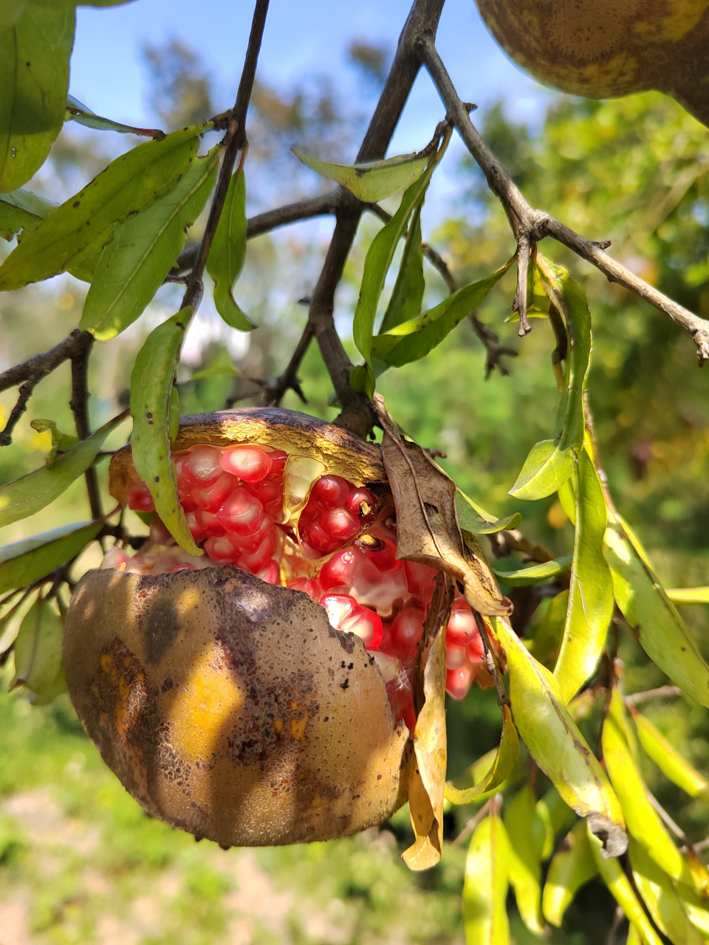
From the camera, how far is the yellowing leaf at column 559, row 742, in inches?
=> The yellowing leaf at column 559, row 742 sits 7.2 in from the camera.
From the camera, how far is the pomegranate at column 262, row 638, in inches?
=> The pomegranate at column 262, row 638 sits 6.9 in from the camera.
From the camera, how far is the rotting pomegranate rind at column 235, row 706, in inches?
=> The rotting pomegranate rind at column 235, row 706 sits 6.8 in from the camera.
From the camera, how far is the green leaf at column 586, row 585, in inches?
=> The green leaf at column 586, row 585 sits 8.2 in from the camera.
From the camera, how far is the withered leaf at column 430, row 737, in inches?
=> The withered leaf at column 430, row 737 sits 7.2 in from the camera.
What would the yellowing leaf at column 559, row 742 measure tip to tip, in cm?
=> Lengthwise, the yellowing leaf at column 559, row 742 comes in at around 5.4 cm.
